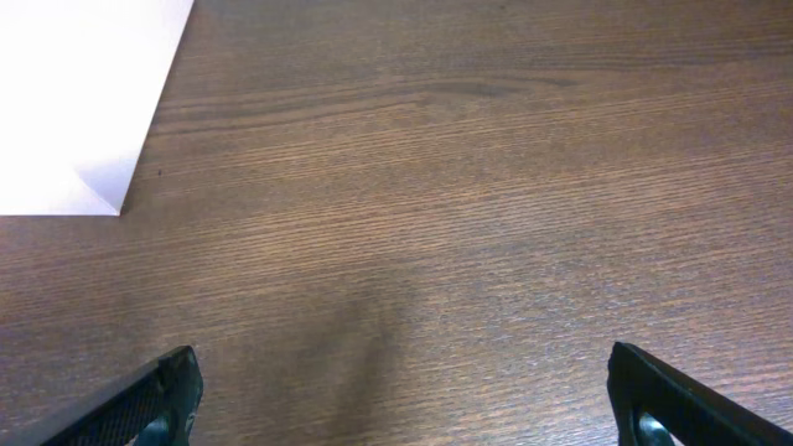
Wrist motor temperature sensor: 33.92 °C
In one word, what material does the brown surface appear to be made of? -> Wood
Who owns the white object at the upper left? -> The photo does not show who owns the white object.
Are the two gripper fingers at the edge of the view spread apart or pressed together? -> Spread apart
Where along the depth axis is the spot seen at (74, 100), counting from the camera? Reply in plain English. -> Somewhere near 18.2 cm.
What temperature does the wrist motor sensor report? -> 33.92 °C
